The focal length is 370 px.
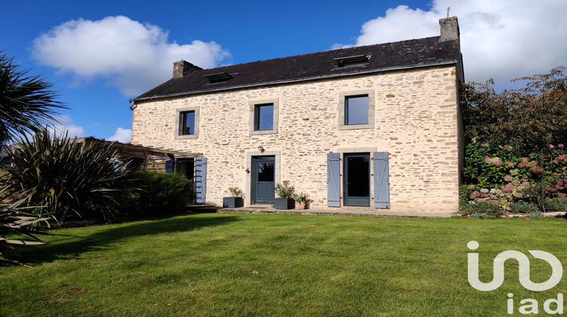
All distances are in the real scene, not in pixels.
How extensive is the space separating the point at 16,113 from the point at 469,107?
12.8 metres

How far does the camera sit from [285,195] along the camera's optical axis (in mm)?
12148

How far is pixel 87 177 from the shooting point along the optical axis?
7.70 m

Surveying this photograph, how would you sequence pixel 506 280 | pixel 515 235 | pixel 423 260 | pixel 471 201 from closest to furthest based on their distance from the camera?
pixel 506 280, pixel 423 260, pixel 515 235, pixel 471 201

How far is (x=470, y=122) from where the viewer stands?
1271 cm

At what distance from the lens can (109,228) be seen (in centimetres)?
750

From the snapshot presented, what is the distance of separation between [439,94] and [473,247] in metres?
6.85

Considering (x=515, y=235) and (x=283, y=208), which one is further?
(x=283, y=208)

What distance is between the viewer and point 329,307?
114 inches

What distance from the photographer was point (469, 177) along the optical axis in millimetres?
11344

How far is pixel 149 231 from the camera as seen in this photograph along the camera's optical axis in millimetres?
6926

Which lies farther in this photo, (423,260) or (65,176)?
(65,176)

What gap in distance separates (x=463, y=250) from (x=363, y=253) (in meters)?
1.39

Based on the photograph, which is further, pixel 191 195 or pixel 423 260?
pixel 191 195

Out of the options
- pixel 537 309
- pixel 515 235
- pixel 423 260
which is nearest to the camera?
pixel 537 309

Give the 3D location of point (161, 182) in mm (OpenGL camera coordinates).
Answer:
(-3354, -654, -10039)

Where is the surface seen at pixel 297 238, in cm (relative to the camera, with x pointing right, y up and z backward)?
(23, -130, -590)

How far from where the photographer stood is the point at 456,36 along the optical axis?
12406mm

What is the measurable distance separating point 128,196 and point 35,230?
393 centimetres

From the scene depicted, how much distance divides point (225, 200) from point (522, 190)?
9.10m

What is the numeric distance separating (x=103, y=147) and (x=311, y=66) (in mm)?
8023

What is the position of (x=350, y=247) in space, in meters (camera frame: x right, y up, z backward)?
(0.95, -1.27, -5.17)

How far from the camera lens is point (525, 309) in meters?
2.89
